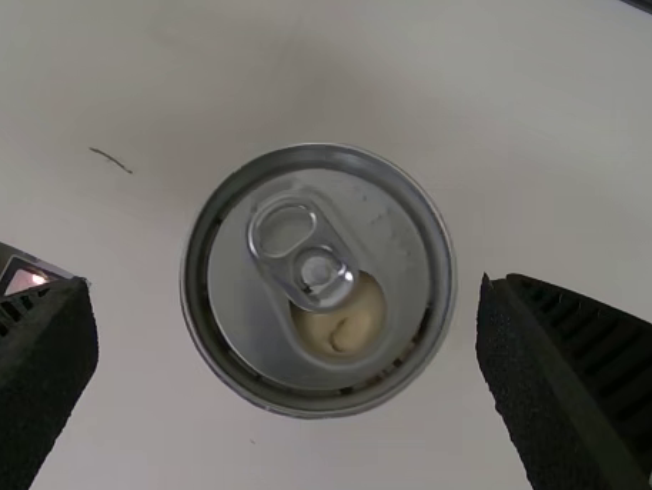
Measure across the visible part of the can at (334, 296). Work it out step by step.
Real span: about 12.5 cm
Opposite edges: (221, 183), (414, 376)
Span in pixels = sqrt((414 - 221)^2 + (376 - 183)^2) = 273 px
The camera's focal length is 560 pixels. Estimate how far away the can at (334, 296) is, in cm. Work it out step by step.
Distance from the camera = focal length * real span / span in pixels = 560 * 12.5 / 273 = 25.6 cm
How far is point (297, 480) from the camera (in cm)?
24.4
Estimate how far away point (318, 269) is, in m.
0.249
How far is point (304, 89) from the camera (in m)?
0.275
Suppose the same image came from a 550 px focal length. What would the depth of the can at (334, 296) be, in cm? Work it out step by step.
Distance from the camera = focal length * real span / span in pixels = 550 * 12.5 / 273 = 25.2 cm
